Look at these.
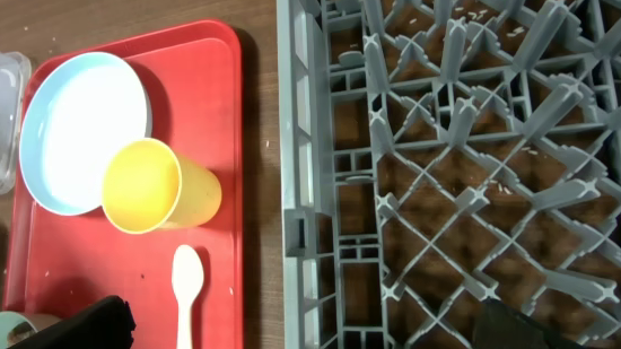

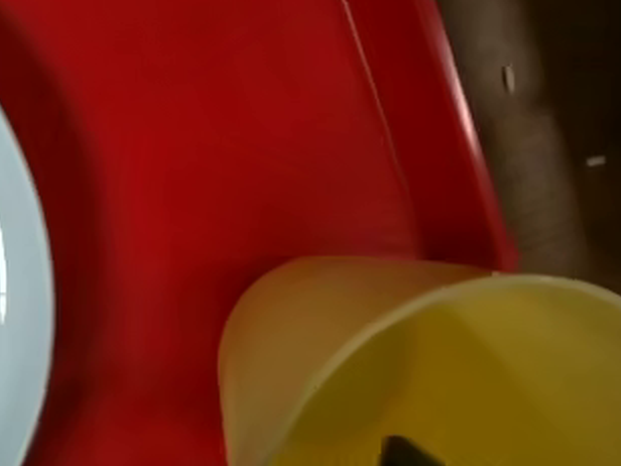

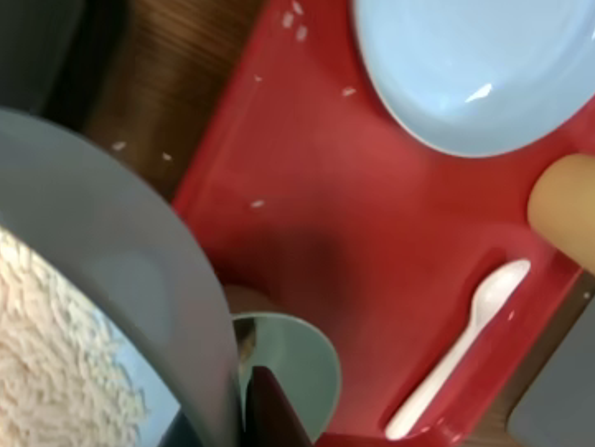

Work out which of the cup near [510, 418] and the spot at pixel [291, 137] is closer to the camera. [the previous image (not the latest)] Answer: the cup near [510, 418]
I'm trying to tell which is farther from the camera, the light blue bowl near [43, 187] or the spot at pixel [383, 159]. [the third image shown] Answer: the spot at pixel [383, 159]
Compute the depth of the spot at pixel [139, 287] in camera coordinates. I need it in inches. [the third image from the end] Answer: 14.3 inches
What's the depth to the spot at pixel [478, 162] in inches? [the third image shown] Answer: 12.6 inches
